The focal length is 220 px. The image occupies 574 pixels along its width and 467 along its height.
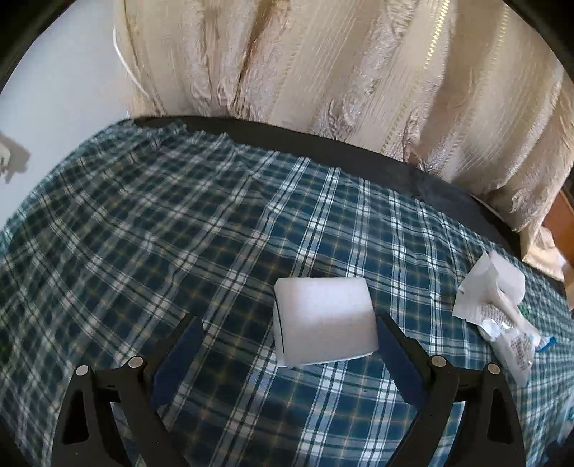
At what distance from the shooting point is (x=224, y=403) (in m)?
0.093

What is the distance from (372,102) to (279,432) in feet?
1.161

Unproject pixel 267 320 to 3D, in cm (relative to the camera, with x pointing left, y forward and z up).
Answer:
(1.2, 12.7, -4.1)

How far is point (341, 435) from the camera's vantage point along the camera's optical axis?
0.291ft

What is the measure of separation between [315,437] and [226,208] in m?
0.178

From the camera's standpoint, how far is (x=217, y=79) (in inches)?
9.29

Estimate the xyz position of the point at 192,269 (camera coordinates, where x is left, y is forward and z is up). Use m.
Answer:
(0.066, 0.140, -0.011)

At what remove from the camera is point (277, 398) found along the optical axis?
0.100 metres

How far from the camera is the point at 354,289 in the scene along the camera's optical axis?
0.116 meters

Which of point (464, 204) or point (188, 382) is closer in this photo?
point (188, 382)

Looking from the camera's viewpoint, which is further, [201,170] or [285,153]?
[285,153]

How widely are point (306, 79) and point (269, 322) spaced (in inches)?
11.52

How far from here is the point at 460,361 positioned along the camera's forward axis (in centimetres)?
11.9

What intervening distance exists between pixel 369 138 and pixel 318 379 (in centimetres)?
31.7

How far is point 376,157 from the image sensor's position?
0.952 feet

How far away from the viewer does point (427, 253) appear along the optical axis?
0.184 meters

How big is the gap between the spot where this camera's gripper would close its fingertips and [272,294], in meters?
0.015

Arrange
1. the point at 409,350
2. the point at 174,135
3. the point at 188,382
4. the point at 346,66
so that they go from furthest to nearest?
the point at 174,135 > the point at 346,66 > the point at 188,382 > the point at 409,350

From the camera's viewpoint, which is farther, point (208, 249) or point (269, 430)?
point (208, 249)

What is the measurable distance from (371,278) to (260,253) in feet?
0.279

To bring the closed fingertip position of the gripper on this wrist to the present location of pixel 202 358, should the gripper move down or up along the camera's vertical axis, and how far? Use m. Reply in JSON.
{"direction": "down", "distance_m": 0.024}

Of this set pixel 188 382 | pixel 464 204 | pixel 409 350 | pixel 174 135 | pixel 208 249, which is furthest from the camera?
pixel 464 204

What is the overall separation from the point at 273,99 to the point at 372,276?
0.918ft

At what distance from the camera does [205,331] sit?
116mm

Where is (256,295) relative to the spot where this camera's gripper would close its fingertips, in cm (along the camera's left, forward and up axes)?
(2.0, 0.6, 0.8)

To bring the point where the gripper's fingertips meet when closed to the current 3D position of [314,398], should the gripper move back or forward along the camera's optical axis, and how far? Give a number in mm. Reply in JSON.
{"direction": "back", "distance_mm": 29}

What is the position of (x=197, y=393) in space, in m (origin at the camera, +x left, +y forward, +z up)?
(0.049, 0.093, -0.075)
